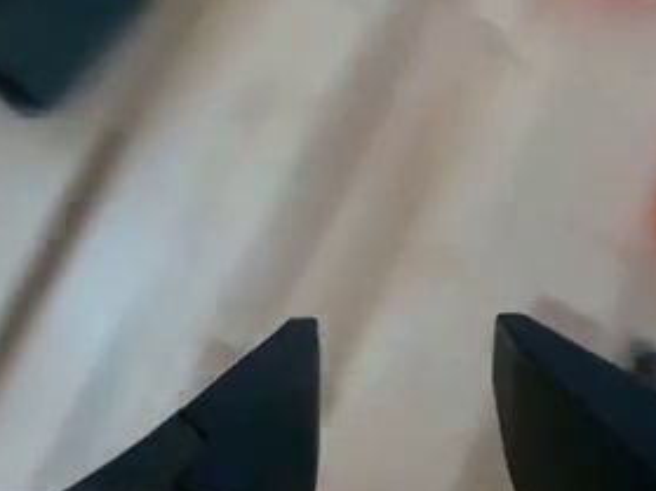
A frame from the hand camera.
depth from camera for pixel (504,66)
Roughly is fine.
50 centimeters.

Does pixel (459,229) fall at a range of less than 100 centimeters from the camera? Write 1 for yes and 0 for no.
1

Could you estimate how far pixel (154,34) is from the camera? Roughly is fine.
Looks like 47 centimeters.

